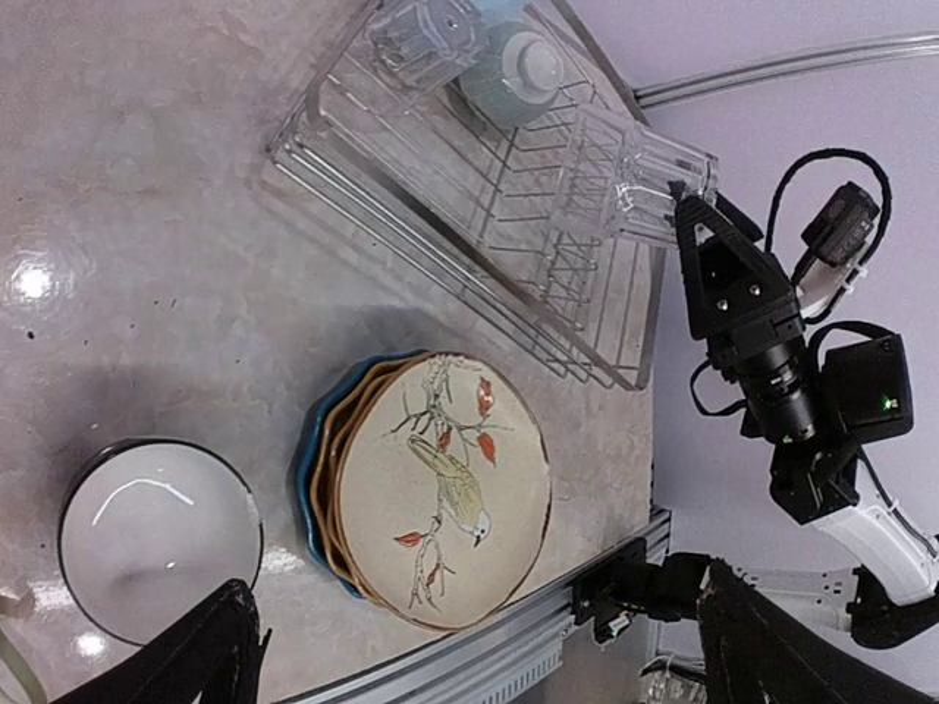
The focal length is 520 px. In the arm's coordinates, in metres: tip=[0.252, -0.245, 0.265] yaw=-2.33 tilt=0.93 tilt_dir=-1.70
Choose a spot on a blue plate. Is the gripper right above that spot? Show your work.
Blue plate: at (308, 448)
Spot straight below the gripper: (182, 466)
Error right in the picture ≈ 0.093 m
Error up in the picture ≈ -0.002 m
Picture right, in the arm's axes = (cos(yaw), sin(yaw)) = (cos(-2.33), sin(-2.33)) = (-0.688, -0.725)
Picture up, in the arm's axes = (-sin(yaw), cos(yaw)) = (0.725, -0.688)
Move = error right × picture right + error up × picture up = 0.093 × (-0.688, -0.725) + (-0.002) × (0.725, -0.688) = (-0.065, -0.066) m
Target = tip + move = (0.252, -0.245) + (-0.065, -0.066) = (0.187, -0.311) m
Length of the move = √((-0.065)² + (-0.066)²) = 0.093 m
Lined up (within 0.02 m)? 0.093 ≥ 0.02, so no
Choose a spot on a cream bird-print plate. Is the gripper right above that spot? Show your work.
Cream bird-print plate: at (445, 483)
Spot straight below the gripper: (182, 466)
Error right in the picture ≈ 0.184 m
Error up in the picture ≈ -0.035 m
Picture right, in the arm's axes = (cos(yaw), sin(yaw)) = (cos(-2.33), sin(-2.33)) = (-0.688, -0.725)
Picture up, in the arm's axes = (-sin(yaw), cos(yaw)) = (0.725, -0.688)
Move = error right × picture right + error up × picture up = 0.184 × (-0.688, -0.725) + (-0.035) × (0.725, -0.688) = (-0.152, -0.109) m
Target = tip + move = (0.252, -0.245) + (-0.152, -0.109) = (0.100, -0.354) m
Length of the move = √((-0.152)² + (-0.109)²) = 0.187 m
Lined up (within 0.02 m)? 0.187 ≥ 0.02, so no
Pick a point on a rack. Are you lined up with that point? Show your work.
Rack: at (455, 191)
Spot straight below the gripper: (182, 466)
Error right in the picture ≈ 0.253 m
Error up in the picture ≈ 0.210 m
Picture right, in the arm's axes = (cos(yaw), sin(yaw)) = (cos(-2.33), sin(-2.33)) = (-0.688, -0.725)
Picture up, in the arm's axes = (-sin(yaw), cos(yaw)) = (0.725, -0.688)
Move = error right × picture right + error up × picture up = 0.253 × (-0.688, -0.725) + 0.210 × (0.725, -0.688) = (-0.022, -0.328) m
Target = tip + move = (0.252, -0.245) + (-0.022, -0.328) = (0.230, -0.573) m
Length of the move = √((-0.022)² + (-0.328)²) = 0.329 m
Lined up (within 0.02 m)? 0.329 ≥ 0.02, so no
